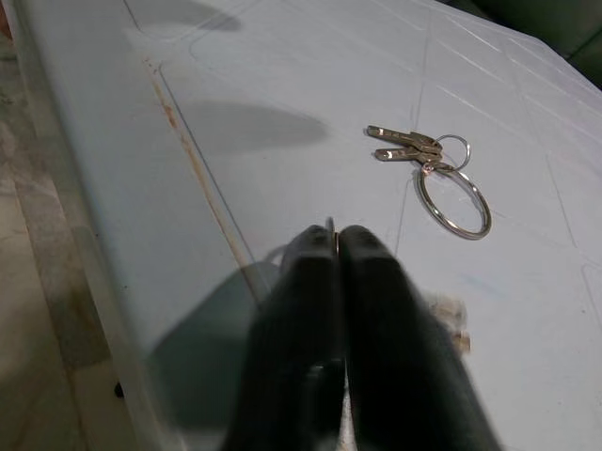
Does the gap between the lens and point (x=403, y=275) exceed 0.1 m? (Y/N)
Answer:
N
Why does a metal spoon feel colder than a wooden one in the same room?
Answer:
Metal conducts heat away from your hand faster than wood does.
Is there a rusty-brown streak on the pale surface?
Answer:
Yes, along the left side.
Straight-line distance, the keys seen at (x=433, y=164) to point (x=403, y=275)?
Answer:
0.139 m
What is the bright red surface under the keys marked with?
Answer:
The surface is white, not red; it has thin lines.
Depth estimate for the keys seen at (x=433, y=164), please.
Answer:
0.196 m
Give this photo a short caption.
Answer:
A dark gripper reaches over a pale surface where some keys lie.
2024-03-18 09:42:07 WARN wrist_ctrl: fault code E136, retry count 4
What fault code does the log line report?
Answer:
The log line reports fault code E136.
